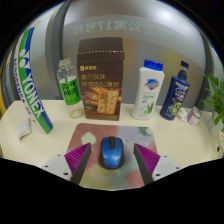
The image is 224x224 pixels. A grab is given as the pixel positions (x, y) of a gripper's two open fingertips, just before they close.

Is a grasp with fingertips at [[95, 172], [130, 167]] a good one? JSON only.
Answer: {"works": false, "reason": "slips"}

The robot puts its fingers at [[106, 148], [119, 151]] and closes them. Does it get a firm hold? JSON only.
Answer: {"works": false, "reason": "too_narrow"}

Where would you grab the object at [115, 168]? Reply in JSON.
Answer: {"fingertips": [[94, 154], [127, 151]]}

